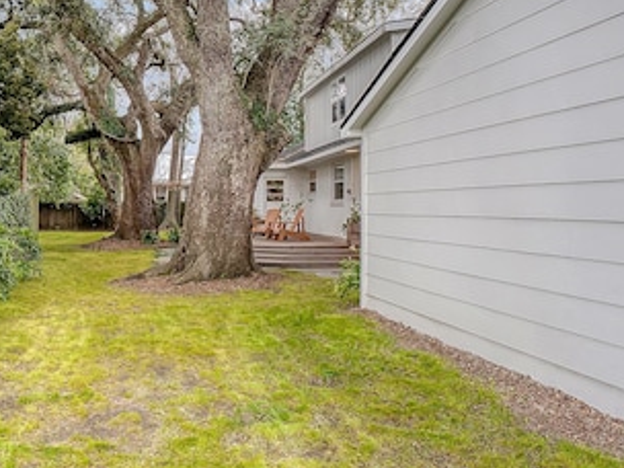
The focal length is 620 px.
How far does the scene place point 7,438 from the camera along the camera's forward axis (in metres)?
3.91

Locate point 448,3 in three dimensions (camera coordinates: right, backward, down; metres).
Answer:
(1.35, -6.53, -2.36)

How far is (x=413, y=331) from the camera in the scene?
7528 millimetres

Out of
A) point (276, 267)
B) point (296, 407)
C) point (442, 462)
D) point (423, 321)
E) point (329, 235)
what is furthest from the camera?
point (329, 235)

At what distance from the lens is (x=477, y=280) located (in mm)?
6305

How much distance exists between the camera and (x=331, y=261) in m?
14.6

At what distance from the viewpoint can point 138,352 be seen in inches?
251

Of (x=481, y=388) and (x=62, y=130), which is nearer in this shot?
(x=481, y=388)

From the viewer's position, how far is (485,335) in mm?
6178

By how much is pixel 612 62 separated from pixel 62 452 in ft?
14.7

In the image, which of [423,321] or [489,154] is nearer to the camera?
[489,154]

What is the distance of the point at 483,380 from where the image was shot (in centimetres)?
557

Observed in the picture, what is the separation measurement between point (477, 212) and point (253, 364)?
2.61m

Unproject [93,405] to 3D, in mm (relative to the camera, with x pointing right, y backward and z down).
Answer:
(-1717, -4664, 1342)

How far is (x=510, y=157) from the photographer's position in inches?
226

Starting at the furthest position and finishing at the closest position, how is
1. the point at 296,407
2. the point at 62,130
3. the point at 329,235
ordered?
the point at 62,130
the point at 329,235
the point at 296,407

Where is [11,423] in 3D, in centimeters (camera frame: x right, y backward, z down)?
(-215, -417, 136)

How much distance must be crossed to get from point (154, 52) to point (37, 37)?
5.16 metres

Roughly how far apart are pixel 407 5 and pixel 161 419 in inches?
591

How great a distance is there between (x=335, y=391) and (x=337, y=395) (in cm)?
11

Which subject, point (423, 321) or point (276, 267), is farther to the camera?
point (276, 267)

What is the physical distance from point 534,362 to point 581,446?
1317mm

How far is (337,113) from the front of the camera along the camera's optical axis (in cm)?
1858
